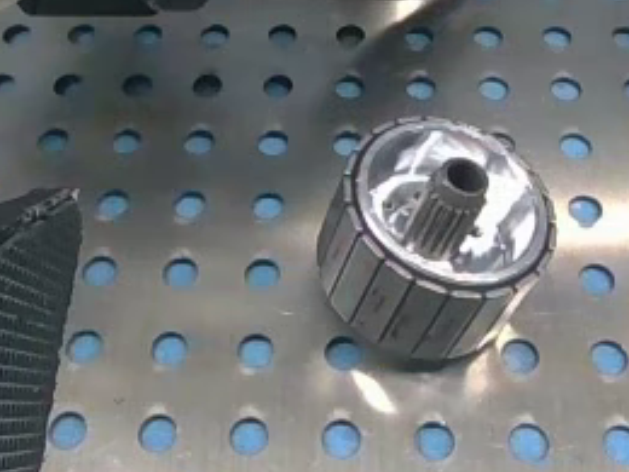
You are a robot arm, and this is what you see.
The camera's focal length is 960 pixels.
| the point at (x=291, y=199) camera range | 20.9 cm |
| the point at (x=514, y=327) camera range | 19.4 cm |
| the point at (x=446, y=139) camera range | 18.3 cm |
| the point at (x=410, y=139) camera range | 18.3 cm |
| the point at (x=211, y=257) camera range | 20.2 cm |
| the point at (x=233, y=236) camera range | 20.4 cm |
